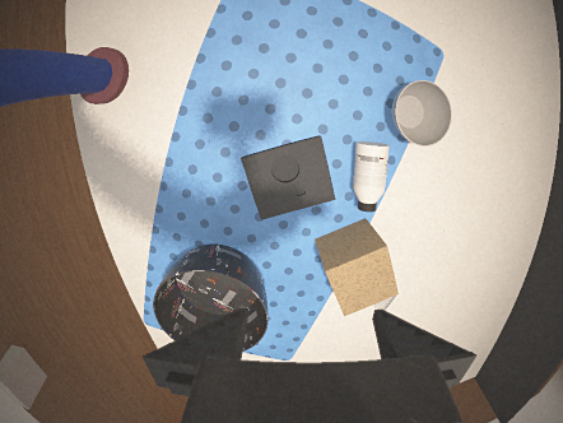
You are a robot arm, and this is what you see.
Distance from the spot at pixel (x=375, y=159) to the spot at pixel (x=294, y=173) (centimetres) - 12cm
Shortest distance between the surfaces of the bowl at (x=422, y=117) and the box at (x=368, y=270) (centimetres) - 14cm
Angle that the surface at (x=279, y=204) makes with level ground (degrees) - 0 deg
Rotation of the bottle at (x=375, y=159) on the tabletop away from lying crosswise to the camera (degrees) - 89 deg
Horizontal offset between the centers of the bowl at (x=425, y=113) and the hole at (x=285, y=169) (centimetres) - 21cm
